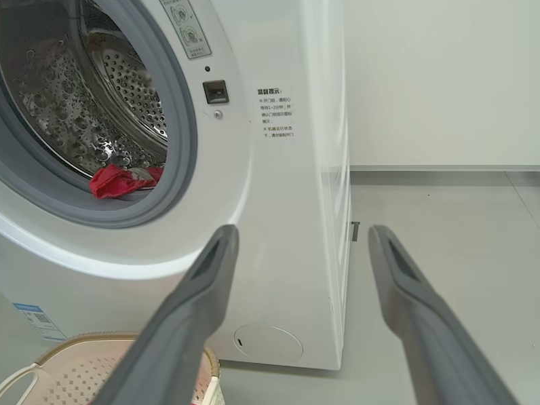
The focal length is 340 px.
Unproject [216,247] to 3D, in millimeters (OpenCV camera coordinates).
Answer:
(-15, 13, 95)

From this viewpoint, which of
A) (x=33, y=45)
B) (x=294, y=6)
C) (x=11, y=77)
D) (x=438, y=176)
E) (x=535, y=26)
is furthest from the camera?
(x=438, y=176)

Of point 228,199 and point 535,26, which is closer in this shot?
point 228,199

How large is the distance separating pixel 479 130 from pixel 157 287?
785mm

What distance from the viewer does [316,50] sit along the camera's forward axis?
0.264m

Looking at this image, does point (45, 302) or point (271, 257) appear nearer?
point (271, 257)

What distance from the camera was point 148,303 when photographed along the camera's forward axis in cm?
47.6

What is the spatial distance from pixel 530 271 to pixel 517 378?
0.809ft

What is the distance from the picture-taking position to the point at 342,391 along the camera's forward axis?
19.05 inches

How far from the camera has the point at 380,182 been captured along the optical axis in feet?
3.145

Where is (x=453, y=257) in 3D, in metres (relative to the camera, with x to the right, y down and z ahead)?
(0.384, 0.115, 0.675)

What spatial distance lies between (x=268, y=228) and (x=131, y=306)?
0.270m

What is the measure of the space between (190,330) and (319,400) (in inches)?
19.28

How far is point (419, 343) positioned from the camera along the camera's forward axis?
0.069 metres

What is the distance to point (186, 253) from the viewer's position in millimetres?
425

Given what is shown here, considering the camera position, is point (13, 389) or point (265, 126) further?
point (13, 389)

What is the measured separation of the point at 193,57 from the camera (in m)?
0.288

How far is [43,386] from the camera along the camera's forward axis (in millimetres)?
451

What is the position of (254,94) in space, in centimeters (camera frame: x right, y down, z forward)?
(-1.2, -8.9, 27.6)

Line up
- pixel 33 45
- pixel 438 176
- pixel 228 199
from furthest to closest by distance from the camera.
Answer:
pixel 438 176, pixel 33 45, pixel 228 199

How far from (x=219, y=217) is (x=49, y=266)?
0.915 feet

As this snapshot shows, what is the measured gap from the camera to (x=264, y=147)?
301 millimetres

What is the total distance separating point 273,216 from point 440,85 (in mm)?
617
